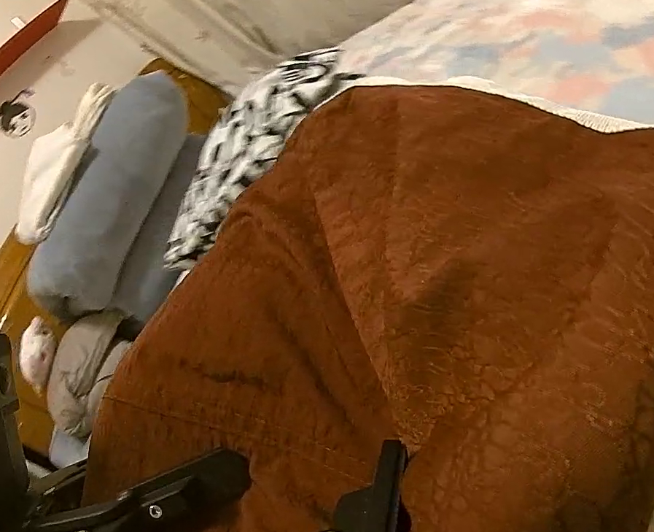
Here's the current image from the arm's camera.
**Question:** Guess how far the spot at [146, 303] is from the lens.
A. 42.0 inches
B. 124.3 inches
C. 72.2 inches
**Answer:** A. 42.0 inches

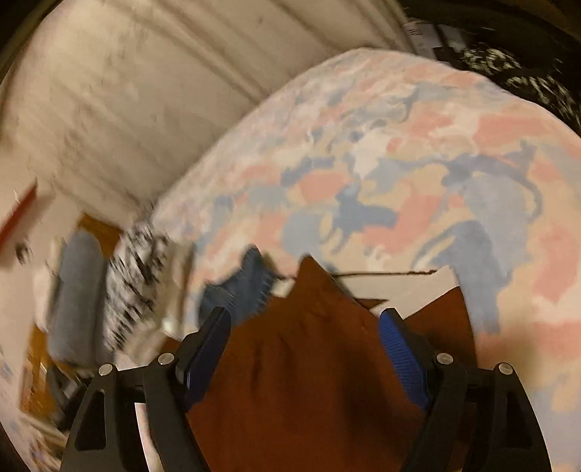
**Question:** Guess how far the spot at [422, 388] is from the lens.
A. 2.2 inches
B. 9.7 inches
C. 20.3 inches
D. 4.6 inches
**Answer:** A. 2.2 inches

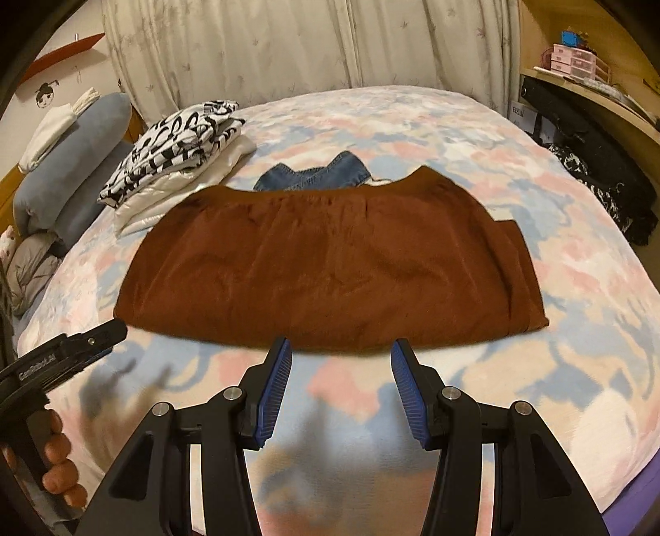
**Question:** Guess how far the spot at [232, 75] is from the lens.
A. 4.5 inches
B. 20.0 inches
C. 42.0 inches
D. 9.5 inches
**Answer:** C. 42.0 inches

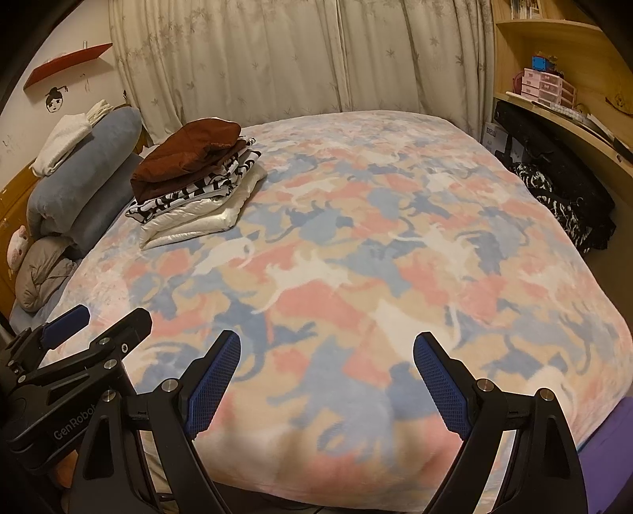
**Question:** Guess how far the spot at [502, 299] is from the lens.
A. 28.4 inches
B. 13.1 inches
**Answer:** B. 13.1 inches

